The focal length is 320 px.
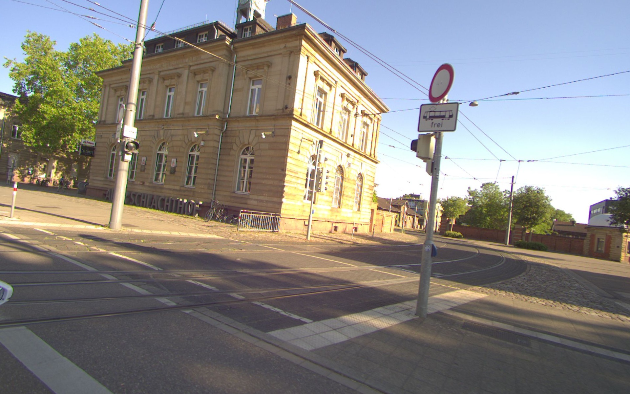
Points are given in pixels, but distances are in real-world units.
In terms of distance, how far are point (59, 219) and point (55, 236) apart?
3841 millimetres

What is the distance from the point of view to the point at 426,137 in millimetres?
5362

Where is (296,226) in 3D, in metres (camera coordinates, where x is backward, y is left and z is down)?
(-18.05, 1.10, 1.11)

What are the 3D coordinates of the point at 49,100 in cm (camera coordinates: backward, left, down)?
(-3816, 3147, -1191)

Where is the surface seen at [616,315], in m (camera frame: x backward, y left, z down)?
(-7.06, -6.54, 2.30)

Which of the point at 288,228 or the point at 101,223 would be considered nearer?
the point at 101,223

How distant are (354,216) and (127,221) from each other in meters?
15.6

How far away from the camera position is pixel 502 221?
208 ft

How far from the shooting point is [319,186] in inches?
624

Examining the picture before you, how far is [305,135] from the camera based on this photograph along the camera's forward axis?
18.1 meters

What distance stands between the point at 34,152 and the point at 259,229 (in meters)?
47.6

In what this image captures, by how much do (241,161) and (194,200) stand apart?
376 centimetres

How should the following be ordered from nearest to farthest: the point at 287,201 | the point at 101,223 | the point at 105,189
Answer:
1. the point at 101,223
2. the point at 287,201
3. the point at 105,189

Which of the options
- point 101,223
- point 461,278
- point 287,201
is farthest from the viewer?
point 287,201

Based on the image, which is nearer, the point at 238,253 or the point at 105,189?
the point at 238,253

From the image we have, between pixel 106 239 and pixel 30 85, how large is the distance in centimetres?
4739

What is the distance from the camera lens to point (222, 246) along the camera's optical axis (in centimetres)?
1017

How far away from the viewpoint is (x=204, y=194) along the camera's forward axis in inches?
761

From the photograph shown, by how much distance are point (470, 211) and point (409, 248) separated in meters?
48.8

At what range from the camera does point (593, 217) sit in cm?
3753

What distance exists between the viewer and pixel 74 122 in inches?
1548

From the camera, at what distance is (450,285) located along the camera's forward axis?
825 cm

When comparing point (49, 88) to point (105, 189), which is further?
point (49, 88)
